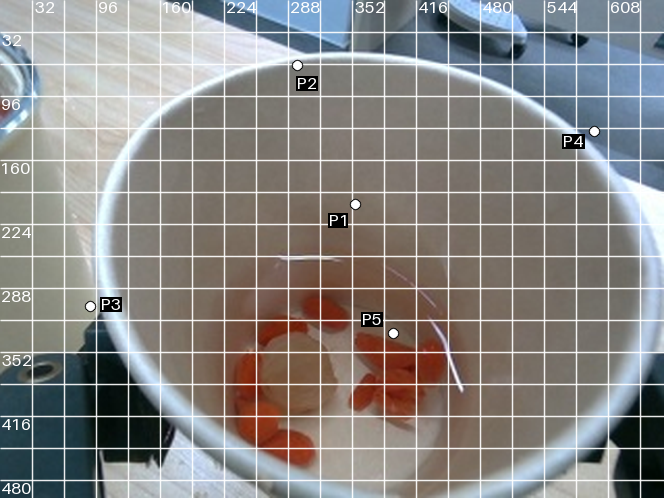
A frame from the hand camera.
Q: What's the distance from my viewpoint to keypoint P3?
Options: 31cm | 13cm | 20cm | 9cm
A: 20cm
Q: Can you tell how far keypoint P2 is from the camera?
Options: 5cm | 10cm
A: 10cm
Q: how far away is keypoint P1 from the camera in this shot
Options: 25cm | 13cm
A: 13cm
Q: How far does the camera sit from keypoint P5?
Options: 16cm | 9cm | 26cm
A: 16cm
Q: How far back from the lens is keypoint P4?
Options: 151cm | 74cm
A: 151cm
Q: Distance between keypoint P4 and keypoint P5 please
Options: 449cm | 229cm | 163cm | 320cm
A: 163cm
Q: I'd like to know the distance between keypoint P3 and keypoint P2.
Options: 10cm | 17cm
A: 17cm
